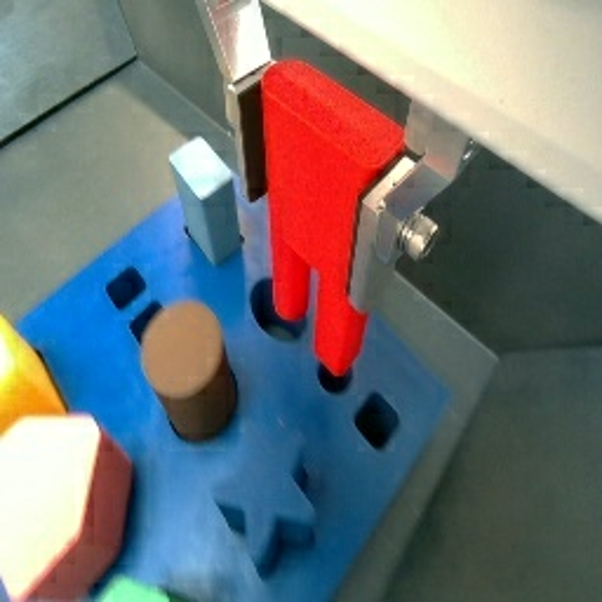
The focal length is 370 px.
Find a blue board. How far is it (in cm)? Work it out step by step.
Pixel: (328, 485)
Edge pixels: (77, 276), (354, 558)
Apparent size = √((354 - 77)² + (558 - 276)²) = 395 px
Physical size ≈ 22.9 cm
Depth = focal length × physical size / apparent size = 370 × 22.9 / 395 = 21.5 cm
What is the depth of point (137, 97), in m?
0.44
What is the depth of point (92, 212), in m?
0.36
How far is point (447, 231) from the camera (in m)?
0.28
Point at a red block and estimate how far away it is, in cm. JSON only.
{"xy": [325, 144], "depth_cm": 11.4}
